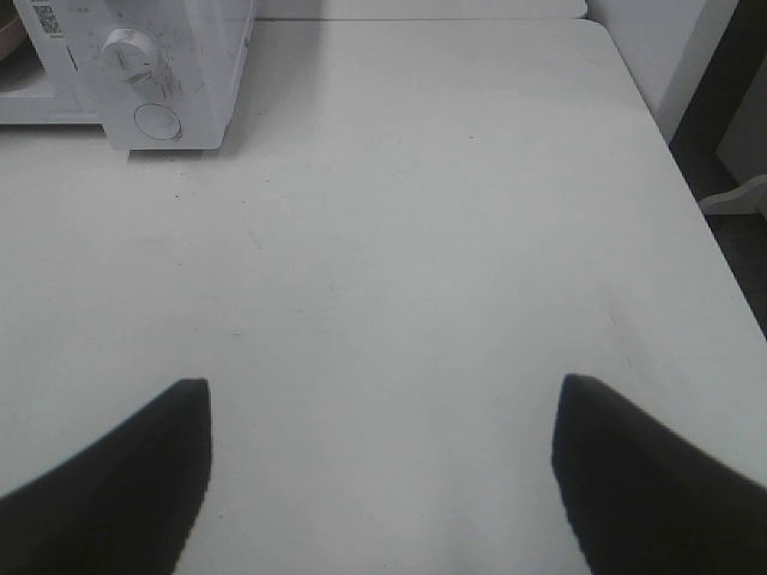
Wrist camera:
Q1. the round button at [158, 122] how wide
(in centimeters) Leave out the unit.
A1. 3.4

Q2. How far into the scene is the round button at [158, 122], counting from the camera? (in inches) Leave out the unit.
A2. 19.1

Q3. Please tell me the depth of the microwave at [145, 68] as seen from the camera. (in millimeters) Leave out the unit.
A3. 433

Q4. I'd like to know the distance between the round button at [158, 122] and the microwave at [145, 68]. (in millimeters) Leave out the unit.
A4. 59

